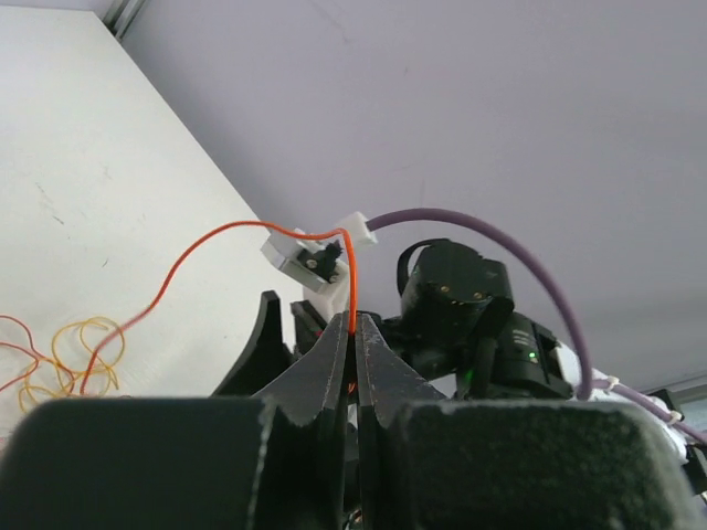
Prompt: How far away from the viewer does the spot at pixel (556, 230) sit in centimetres?
Response: 65.4 centimetres

Prompt: How far is the spot at pixel (63, 356) from where the picture was taken in centimetres?
Response: 42.9 centimetres

Prompt: How far away from the viewer does the spot at pixel (343, 272) sit in centimetres?
Response: 28.0 centimetres

Prompt: Checking: how far is the spot at pixel (563, 214) from my camera right now in centimetres?
Response: 63.9 centimetres

